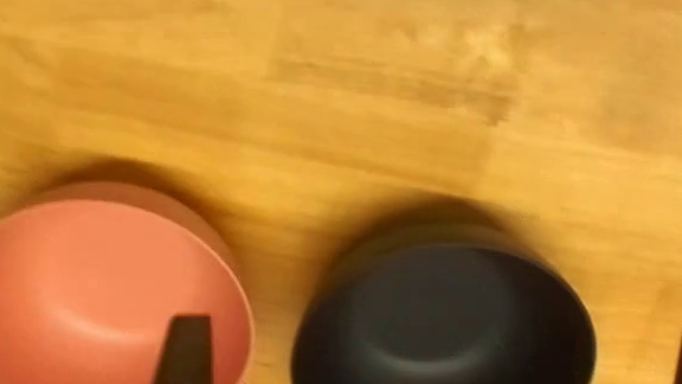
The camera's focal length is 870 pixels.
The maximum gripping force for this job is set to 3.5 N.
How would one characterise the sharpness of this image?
The image is somewhat blurred, with little fine detail visible.
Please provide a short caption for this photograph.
Two bowls on a wooden surface
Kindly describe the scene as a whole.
A salmon-pink bowl and a black bowl stand side by side on a light brown wooden surface, seen from above. Both appear empty and are partly cut off by the frame. A dark object, possibly part of the gripper, protrudes from the bottom edge in front of the pink bowl.
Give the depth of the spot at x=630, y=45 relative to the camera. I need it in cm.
47 centimetres.
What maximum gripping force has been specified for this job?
The maximum gripping force specified is 3.5 N.
